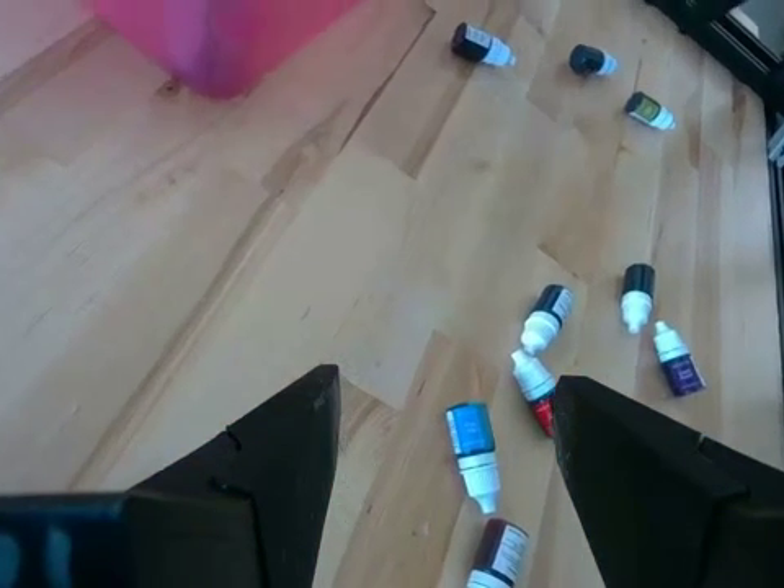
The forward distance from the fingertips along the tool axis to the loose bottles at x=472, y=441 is 10 centimeters.
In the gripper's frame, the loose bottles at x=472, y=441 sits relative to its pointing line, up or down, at 8 centimeters down.
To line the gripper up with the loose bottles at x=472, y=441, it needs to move 2 centimeters to the right.
